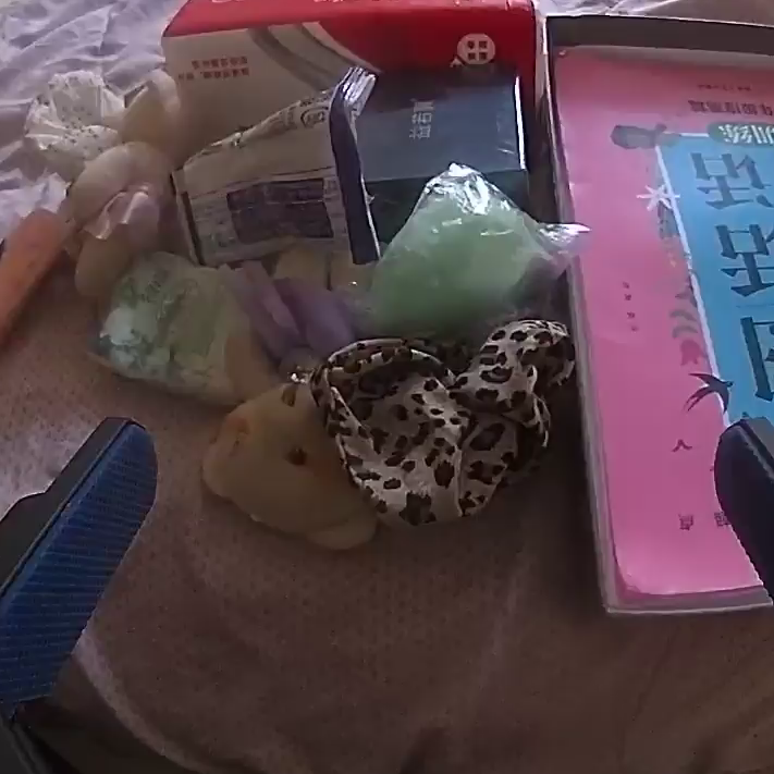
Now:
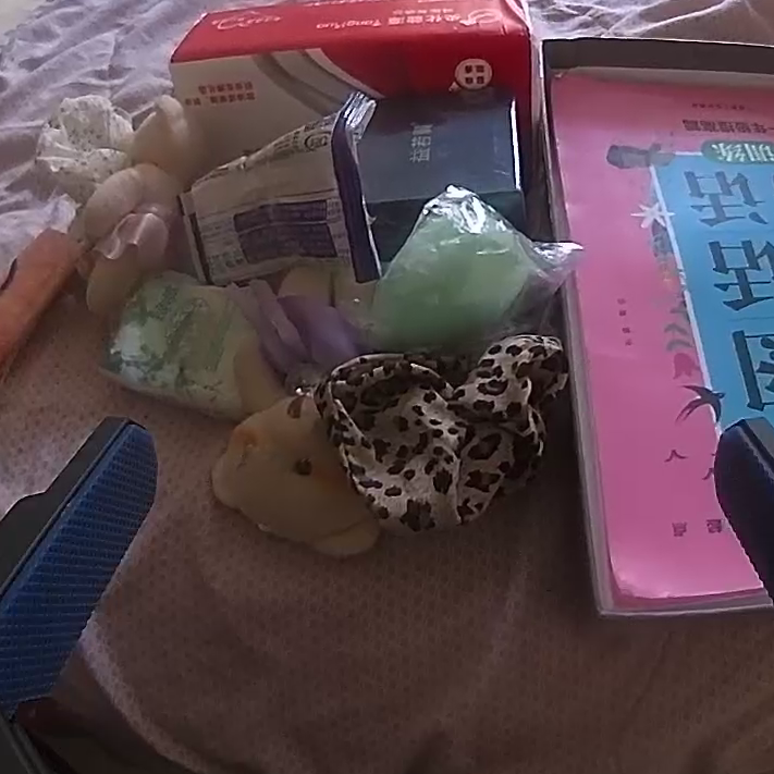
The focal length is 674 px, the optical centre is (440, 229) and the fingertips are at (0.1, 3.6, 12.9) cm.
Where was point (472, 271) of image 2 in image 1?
[474, 253]
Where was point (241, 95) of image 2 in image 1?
[235, 70]
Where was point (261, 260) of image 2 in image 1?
[255, 241]
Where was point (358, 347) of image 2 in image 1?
[355, 332]
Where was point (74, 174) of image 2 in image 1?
[63, 152]
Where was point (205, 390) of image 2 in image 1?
[196, 375]
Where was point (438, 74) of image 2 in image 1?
[439, 50]
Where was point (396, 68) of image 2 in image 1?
[396, 43]
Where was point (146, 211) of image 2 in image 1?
[137, 190]
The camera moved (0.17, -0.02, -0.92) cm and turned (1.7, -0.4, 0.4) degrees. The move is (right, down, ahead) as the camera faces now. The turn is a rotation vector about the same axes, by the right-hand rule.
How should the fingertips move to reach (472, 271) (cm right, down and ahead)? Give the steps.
Same point in image 1: (474, 253)
Lens distortion: small
Corrected for the turn = (474, 253) rotated by (-1.7, 0.4, -0.4) degrees = (479, 273)
Disparity in x = 479 - 472 = 7 px, too small to triangulate
Estimated depth: about 21.8 cm
Right of the camera = (x - centre x) * depth / focal length = (472 - 440) * 21.8 / 674 = 1.0 cm
Down from the camera = (y - centre y) * depth / focal length = (271 - 229) * 21.8 / 674 = 1.4 cm
From the fingertips = (right, down, depth) - fingertips = (1.0, 1.4, 21.8) - (0.1, 3.6, 12.9) = (0.9, -2.2, 8.9) cm
Would the fingertips close on that exact spot? no
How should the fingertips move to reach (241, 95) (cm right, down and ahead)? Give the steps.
Same point in image 1: (235, 70)
Lens distortion: small
Corrected for the turn = (235, 70) rotated by (-1.7, 0.4, -0.4) degrees = (240, 93)
Disparity in y = 93 - 95 = -2 px, too small to triangulate
Estimated depth: about 30.7 cm
Right of the camera: about -9.5 cm
Down from the camera: about -6.4 cm
From the fingertips = (right, down, depth) - fingertips = (-9.5, -6.4, 30.7) - (0.1, 3.6, 12.9) = (-9.6, -10.0, 17.8) cm
Would the fingertips close on that exact spot? no
